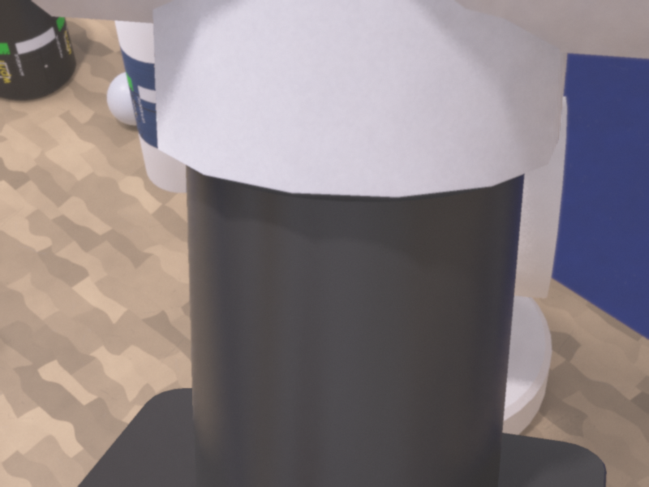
Prompt: depth of the point at 130,463
Tell me briefly.
Response: About 25.4cm.

Prompt: camera to the point at 456,12 distance pls
Answer in a sentence.
Response: That's 17.8cm.

Prompt: Okay, how far behind the point at 220,326 does the point at 26,93 sit? Tell me briefly.
Response: 65.5cm behind.

Prompt: How far back from the lens is the point at 58,325? Tell me briefly.
Response: Roughly 72.6cm from the viewpoint.

Prompt: I want to know how far the point at 161,184 is from the camera. Tell me briefly.
Response: 80.3cm, roughly.

